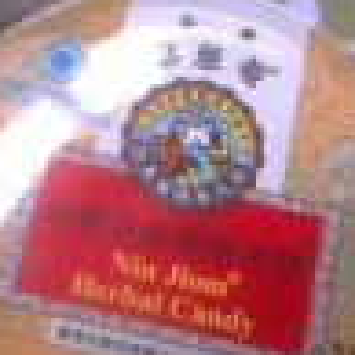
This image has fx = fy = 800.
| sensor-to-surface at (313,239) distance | 88 mm. |
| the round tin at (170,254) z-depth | 86 mm. |
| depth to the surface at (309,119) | 91 mm. |
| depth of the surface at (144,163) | 89 mm. |
